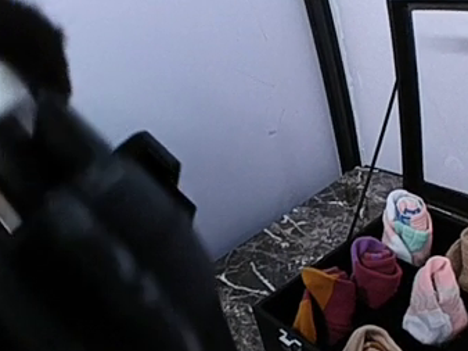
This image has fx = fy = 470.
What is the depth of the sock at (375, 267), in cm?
47.7
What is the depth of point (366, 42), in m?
0.707
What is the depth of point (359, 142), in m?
0.848
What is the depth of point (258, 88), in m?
0.736
